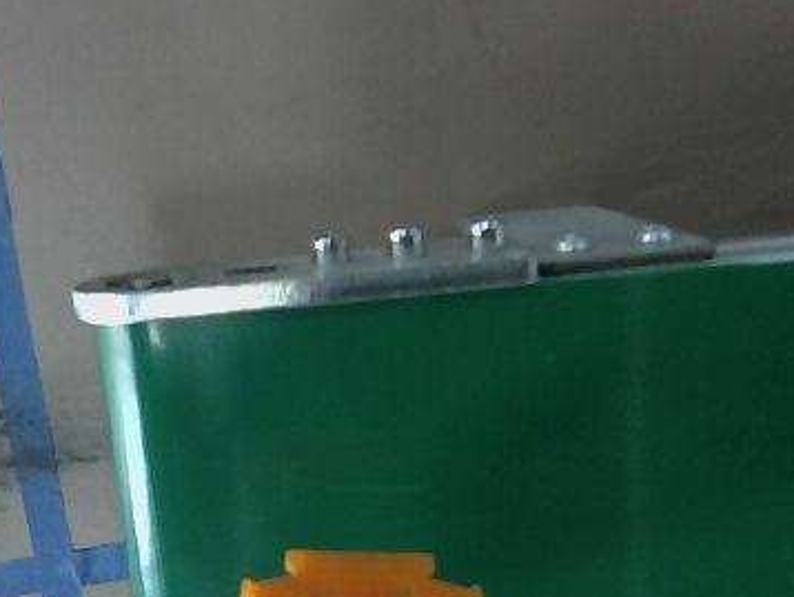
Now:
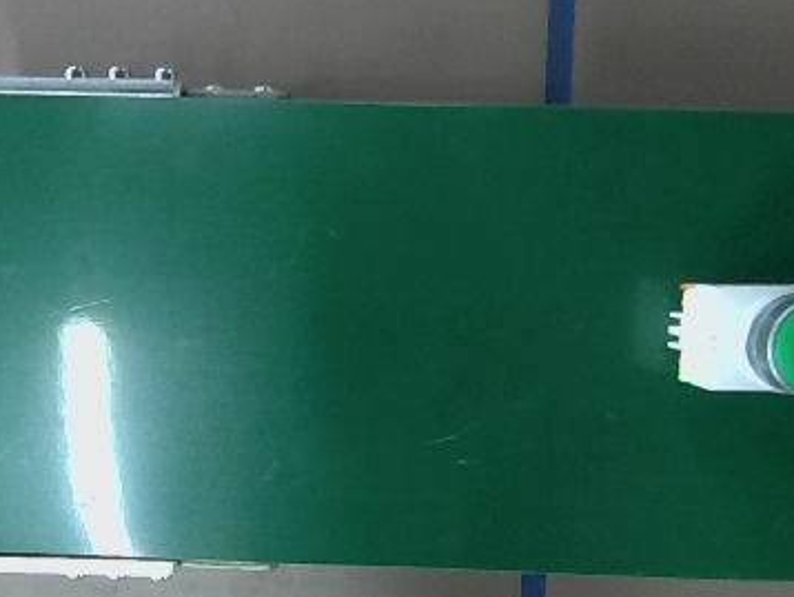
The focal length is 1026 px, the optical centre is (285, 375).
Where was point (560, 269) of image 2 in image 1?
out of view
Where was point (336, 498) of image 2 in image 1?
out of view
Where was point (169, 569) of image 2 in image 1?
out of view
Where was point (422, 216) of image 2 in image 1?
out of view
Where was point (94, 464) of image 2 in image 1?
out of view
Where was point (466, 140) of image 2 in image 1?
out of view
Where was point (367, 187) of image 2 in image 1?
out of view
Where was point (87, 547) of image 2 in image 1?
out of view
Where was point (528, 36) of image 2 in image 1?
out of view
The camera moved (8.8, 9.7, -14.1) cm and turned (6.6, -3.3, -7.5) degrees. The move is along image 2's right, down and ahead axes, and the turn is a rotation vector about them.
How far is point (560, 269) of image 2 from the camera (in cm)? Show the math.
Match in image 1: out of view, so can't triangulate
Depth by eye ~ 32.3 cm
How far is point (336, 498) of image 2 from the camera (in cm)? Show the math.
Match in image 1: out of view, so can't triangulate
Depth by eye ~ 33.4 cm
